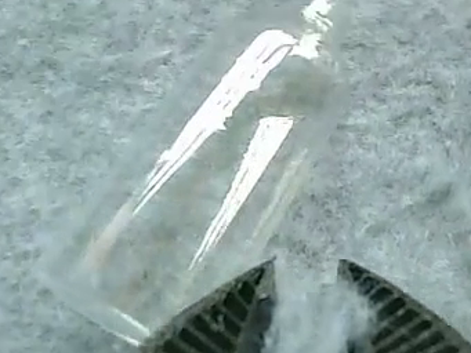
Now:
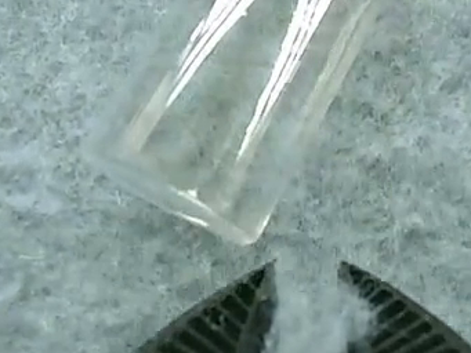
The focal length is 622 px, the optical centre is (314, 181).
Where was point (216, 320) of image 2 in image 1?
on the gripper
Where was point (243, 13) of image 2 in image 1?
[194, 152]
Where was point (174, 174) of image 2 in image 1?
[118, 295]
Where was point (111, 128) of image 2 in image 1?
[60, 245]
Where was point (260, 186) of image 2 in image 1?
hidden
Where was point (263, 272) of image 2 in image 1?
on the gripper
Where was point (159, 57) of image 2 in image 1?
[114, 181]
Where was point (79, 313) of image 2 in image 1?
out of view
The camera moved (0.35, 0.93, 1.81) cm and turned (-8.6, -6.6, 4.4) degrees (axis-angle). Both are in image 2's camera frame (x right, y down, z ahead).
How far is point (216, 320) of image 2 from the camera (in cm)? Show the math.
Match in image 1: it moves with the camera, so can't triangulate
Estimated depth ≈ 11.2 cm
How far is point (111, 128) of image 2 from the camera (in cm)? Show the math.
Match in image 1: (60, 245)
Lens distortion: small
Corrected for the turn = (60, 245) rotated by (8.6, 6.6, -4.4) degrees = (143, 166)
Parallax in y = 166 - 128 = 38 px
Pixels from centre = 166 - 181 = -15 px
Depth = (focal length * move down - pixels from centre * move ahead) / parallax = (622 * 0.93 - (-15) * 1.81) / 38 = (578.46 - (-27.15)) / 38 = 605.61 / 38 = 15.9 cm
